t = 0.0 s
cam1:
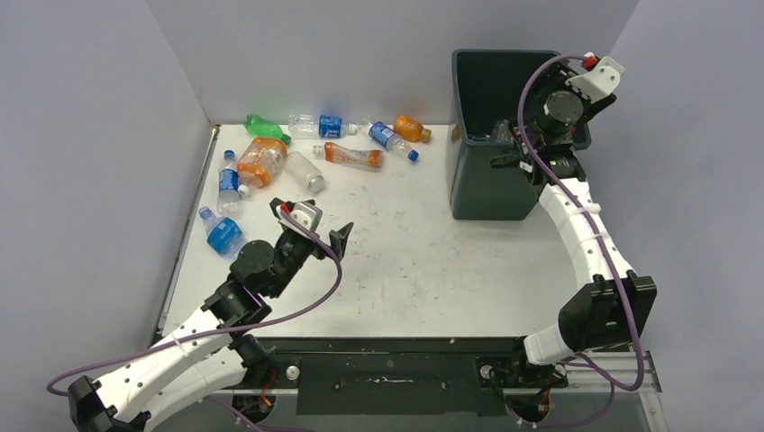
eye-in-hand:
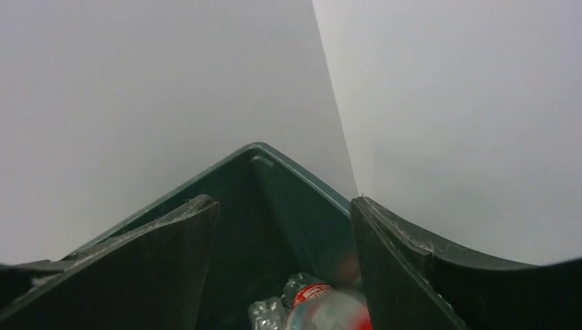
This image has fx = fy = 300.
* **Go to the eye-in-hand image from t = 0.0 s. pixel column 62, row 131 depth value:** 338 mm.
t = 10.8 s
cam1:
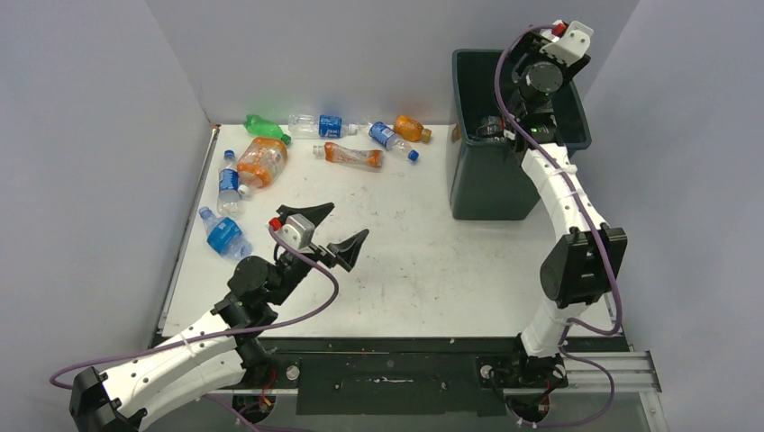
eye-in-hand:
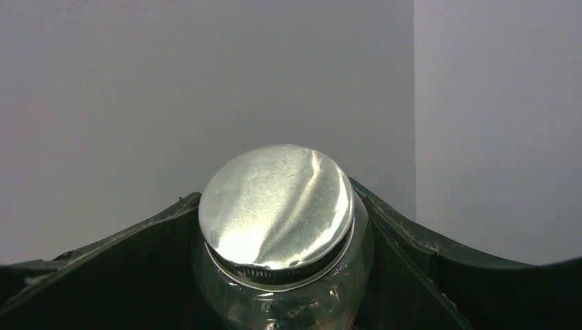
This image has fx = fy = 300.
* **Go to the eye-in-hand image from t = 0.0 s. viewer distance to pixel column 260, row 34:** 418 mm.
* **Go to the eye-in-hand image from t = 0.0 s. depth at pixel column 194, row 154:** 437 mm.
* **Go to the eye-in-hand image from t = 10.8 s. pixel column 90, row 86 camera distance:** 271 mm.
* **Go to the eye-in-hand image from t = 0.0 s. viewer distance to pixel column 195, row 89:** 401 mm.
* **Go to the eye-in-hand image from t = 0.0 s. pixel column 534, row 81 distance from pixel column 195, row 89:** 370 mm.
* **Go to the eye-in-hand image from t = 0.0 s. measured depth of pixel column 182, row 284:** 107 mm.
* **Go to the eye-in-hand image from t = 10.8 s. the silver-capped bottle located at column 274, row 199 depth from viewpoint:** 102 mm.
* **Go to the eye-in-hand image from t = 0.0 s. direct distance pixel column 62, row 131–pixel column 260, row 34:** 276 mm.
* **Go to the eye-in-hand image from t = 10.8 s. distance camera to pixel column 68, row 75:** 260 mm.
